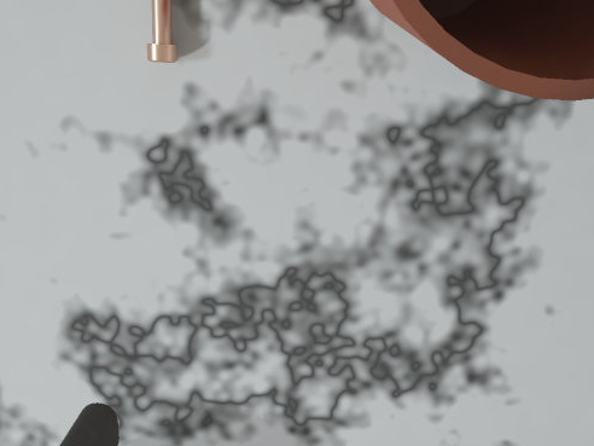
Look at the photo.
**Looking at this photo, what's the depth of pixel column 347, row 361, in inches? Format: JSON**
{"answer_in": 9.3}

**How far off is the bolt near column 161, row 6 from whoever took this picture, in inches? Format: JSON**
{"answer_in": 7.6}

**distance the bolt near column 161, row 6 and pixel column 396, row 302
Answer in inches. Format: JSON**
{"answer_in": 5.0}

